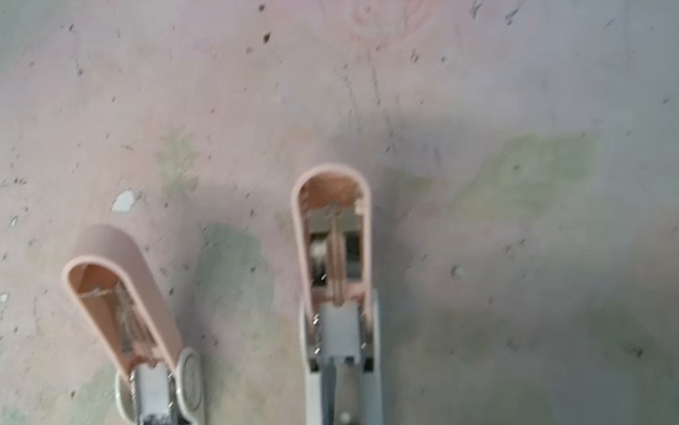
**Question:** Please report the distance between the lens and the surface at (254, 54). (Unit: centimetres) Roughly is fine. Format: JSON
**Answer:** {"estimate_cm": 24}

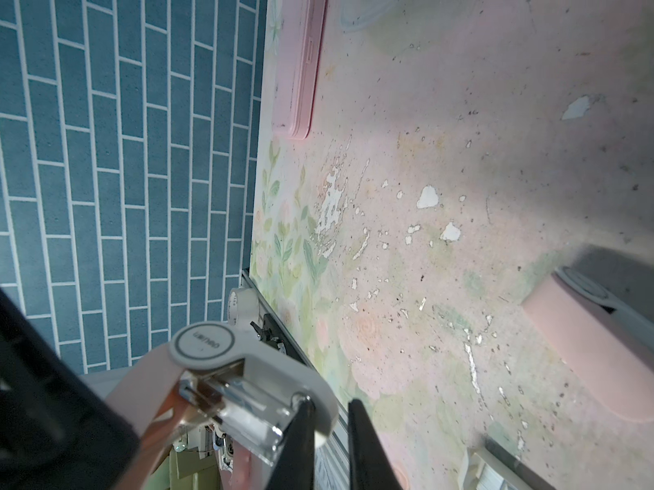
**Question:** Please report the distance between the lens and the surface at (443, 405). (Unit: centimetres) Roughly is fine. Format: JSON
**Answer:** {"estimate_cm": 22}

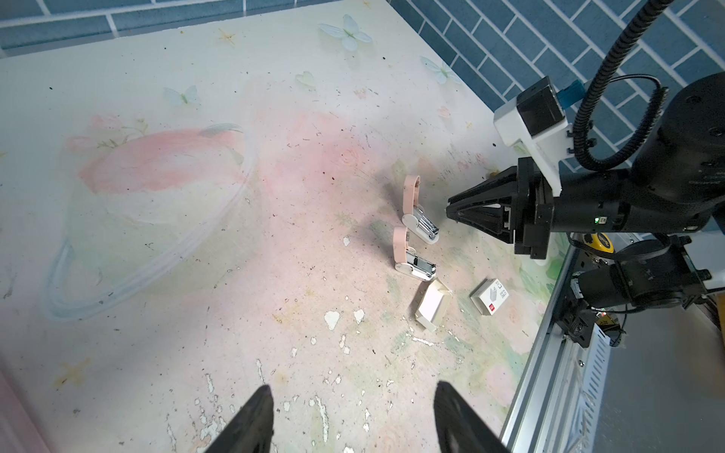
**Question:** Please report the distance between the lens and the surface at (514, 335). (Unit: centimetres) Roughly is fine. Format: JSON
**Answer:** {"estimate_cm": 39}

